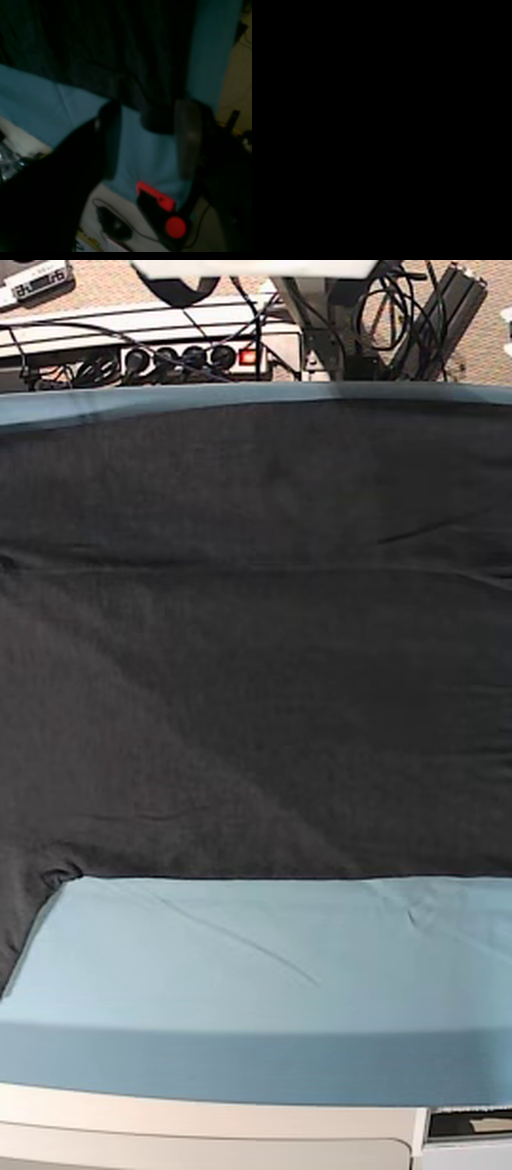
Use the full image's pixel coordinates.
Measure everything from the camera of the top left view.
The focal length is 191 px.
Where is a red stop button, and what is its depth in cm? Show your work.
Position in the image: (176, 226)
Endpoints: (165, 227), (186, 227)
Apparent size = 186 - 165 = 21 px
True size: about 2.5 cm
Distance = focal length * true size / apparent size = 191 * 2.5 / 21 = 22.7 cm
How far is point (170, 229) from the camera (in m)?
0.224
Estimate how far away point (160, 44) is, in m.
0.124
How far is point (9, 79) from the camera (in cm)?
32.4
